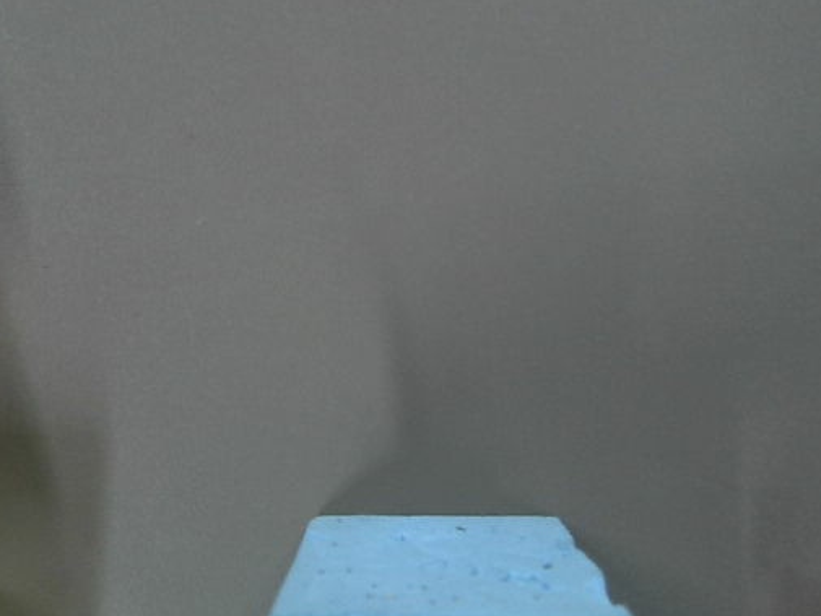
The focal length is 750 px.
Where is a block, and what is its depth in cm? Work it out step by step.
Position in the image: (387, 594)
Edge pixels: (278, 593), (605, 593)
Span in pixels = 605 - 278 = 327 px
True span: about 5.7 cm
Depth = focal length * true span / span in pixels = 750 * 5.7 / 327 = 13.1 cm
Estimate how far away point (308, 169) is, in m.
0.189
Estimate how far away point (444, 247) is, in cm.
18.7
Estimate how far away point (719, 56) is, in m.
0.189
